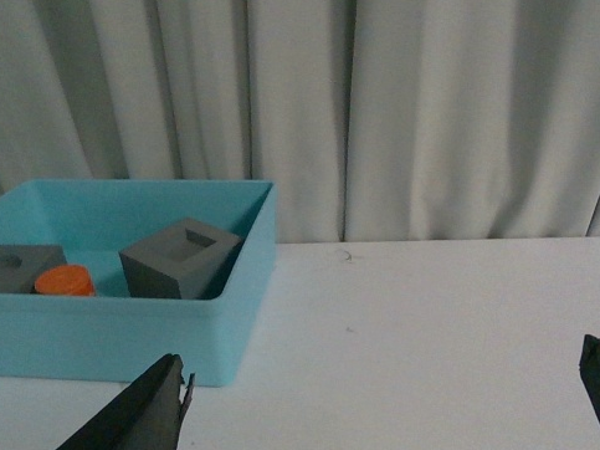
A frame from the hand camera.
(1) Which is closest to the camera between the surface at (283, 108) and the surface at (419, 443)?
Solution: The surface at (419, 443)
(2) Find the real distance, not the image one, between the surface at (157, 293) and the surface at (419, 443).
Solution: 27.7 centimetres
(3) camera to the surface at (386, 133) distance pls
Solution: 57.2 centimetres
